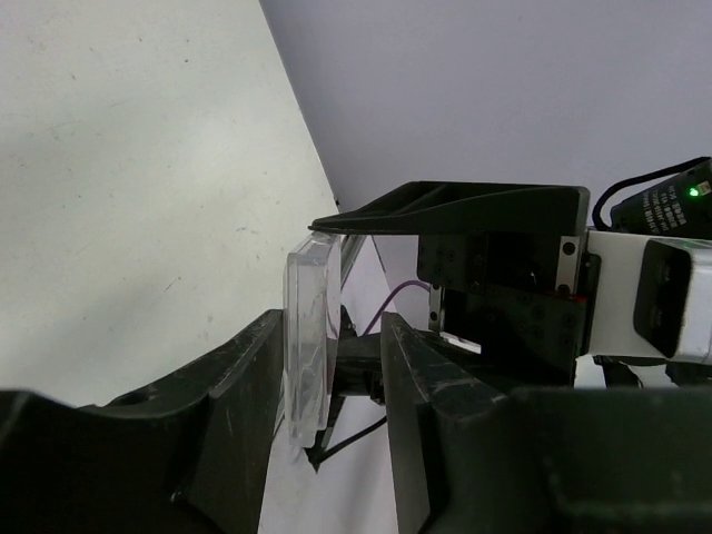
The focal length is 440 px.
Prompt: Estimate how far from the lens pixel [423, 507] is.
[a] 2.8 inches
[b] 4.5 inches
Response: [a] 2.8 inches

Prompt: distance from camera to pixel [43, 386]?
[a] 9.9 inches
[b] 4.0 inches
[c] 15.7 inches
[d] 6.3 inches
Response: [a] 9.9 inches

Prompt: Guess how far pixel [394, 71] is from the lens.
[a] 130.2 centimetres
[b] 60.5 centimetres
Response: [b] 60.5 centimetres

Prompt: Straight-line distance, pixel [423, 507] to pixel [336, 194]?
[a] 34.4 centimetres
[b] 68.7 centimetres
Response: [b] 68.7 centimetres

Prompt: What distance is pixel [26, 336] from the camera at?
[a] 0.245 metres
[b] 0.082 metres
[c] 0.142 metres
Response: [a] 0.245 metres

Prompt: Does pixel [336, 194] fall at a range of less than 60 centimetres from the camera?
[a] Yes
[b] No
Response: [b] No

